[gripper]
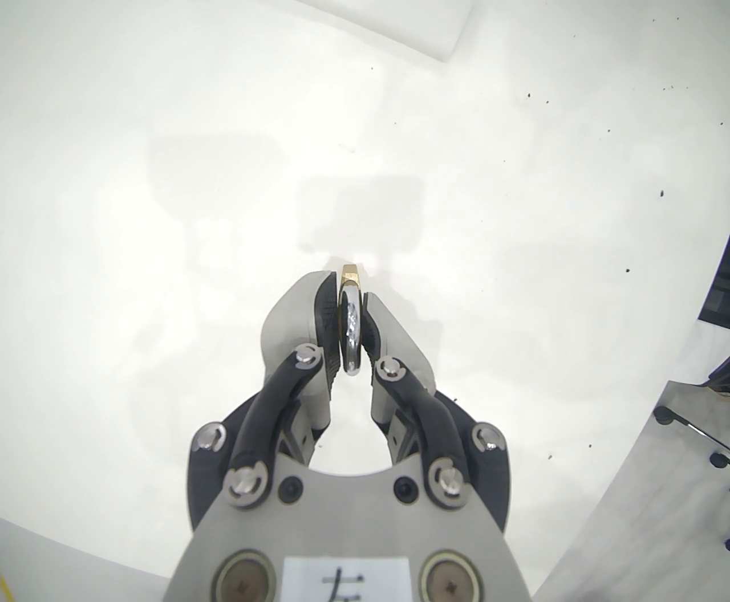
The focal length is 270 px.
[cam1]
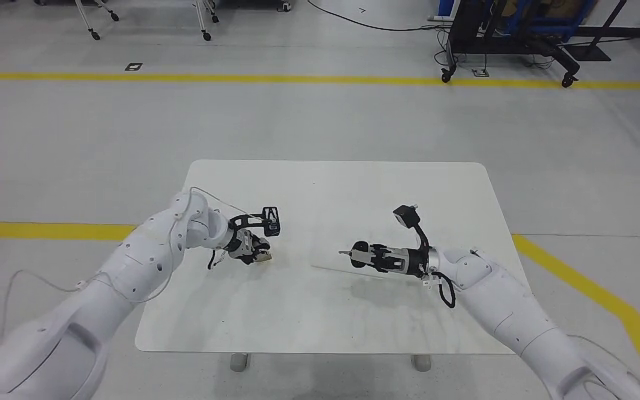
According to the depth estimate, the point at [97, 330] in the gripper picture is 16.9 cm from the camera.
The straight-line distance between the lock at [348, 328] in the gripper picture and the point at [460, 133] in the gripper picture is 12.5 cm.
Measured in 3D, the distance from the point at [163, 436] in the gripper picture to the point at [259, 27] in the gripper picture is 26.2 cm.
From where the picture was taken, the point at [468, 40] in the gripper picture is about 13.0 cm away.
